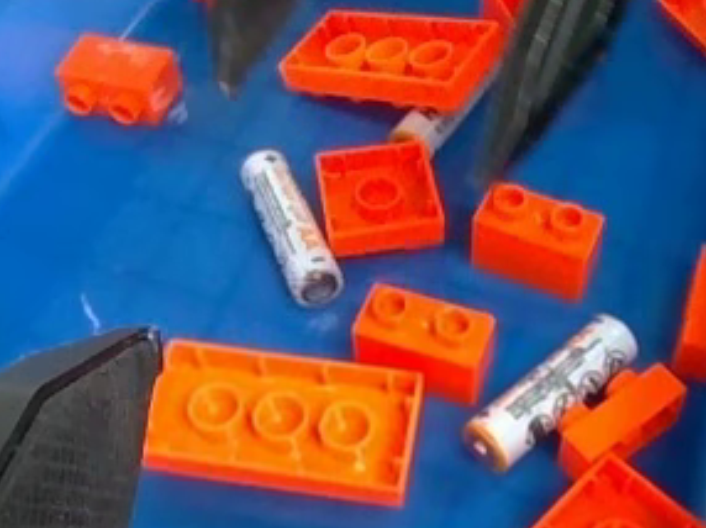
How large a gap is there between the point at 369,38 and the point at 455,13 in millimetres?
35

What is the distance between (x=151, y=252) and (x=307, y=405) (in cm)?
7.1

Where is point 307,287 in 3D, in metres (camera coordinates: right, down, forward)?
(-0.011, 0.006, 0.249)

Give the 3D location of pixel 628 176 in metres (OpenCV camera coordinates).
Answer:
(0.077, -0.024, 0.268)

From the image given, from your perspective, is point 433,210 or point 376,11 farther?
point 376,11

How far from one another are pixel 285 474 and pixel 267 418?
0.049 ft

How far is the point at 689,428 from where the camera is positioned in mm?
220

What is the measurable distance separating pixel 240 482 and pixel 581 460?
0.075m

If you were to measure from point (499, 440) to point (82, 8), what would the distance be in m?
0.181

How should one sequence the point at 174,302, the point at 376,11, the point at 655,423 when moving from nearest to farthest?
the point at 655,423, the point at 174,302, the point at 376,11

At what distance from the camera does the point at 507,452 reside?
21.1 cm

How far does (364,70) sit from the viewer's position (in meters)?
0.287

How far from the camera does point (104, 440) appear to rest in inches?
3.47

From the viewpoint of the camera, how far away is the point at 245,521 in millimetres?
215

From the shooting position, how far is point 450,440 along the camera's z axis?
224mm

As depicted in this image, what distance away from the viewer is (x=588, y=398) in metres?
0.221

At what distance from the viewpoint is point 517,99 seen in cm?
19.2

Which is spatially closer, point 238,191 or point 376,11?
point 238,191

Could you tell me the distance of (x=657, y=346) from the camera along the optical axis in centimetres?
23.5

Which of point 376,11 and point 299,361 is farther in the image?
point 376,11

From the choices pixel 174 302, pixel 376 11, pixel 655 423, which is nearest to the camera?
pixel 655 423

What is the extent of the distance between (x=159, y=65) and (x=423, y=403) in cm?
12.9

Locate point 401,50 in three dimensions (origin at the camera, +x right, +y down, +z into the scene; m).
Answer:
(0.014, -0.062, 0.285)
